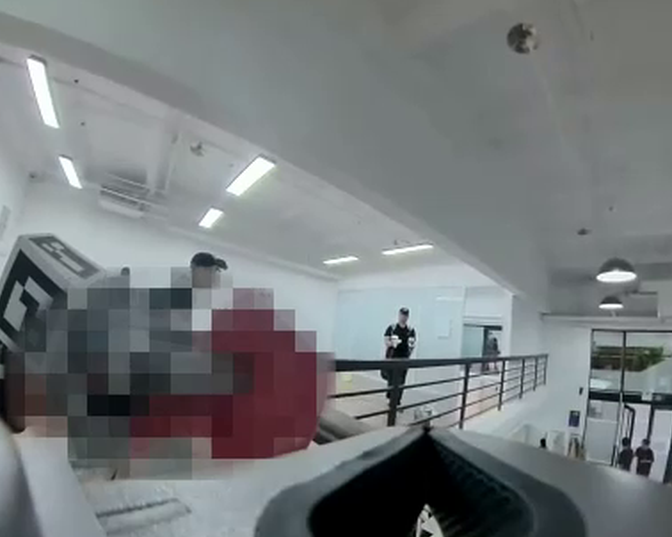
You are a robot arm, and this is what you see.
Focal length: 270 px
1. Looking at this photo, would you say the spot at pixel (660, 297) is nearer to the camera than the spot at pixel (514, 109)? Reply YES or NO.
NO
2. How much distance lies between the spot at pixel (582, 351) and the spot at pixel (390, 272), point to point?
5.50 m
3. Tell me the distance from the viewpoint to the spot at pixel (507, 86).
1.99 m
4. What's the depth to the spot at pixel (390, 272)?
6.77 m
5. Measured from the camera, is the spot at pixel (582, 351) farther than the spot at pixel (472, 168)? Reply YES or NO.
YES
